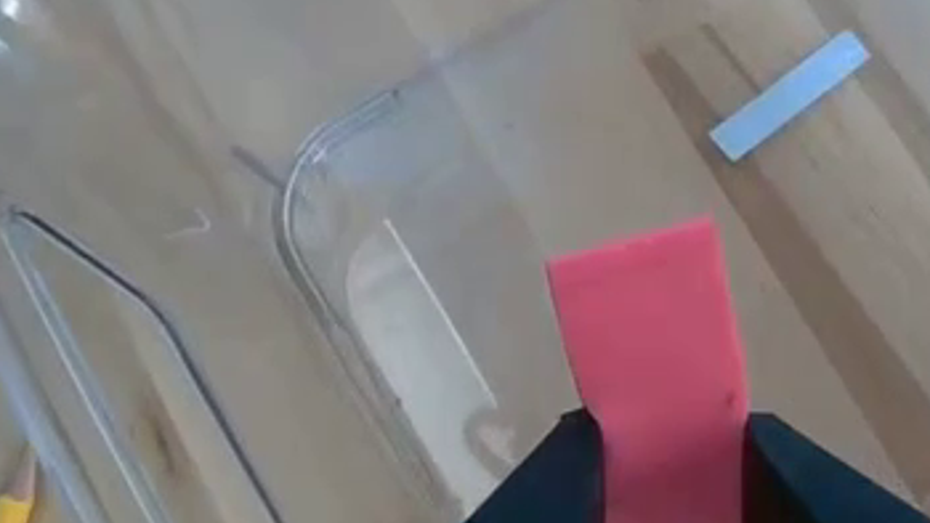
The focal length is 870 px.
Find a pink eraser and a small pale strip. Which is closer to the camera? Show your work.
Pink eraser: pixel (649, 449), depth ~ 9.9 cm
Small pale strip: pixel (787, 99), depth ~ 21.5 cm
Compare the depths: 9.9 < 21.5
Closer: pink eraser
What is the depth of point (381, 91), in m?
0.214
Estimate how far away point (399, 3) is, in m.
0.219
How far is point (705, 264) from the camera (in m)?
0.097
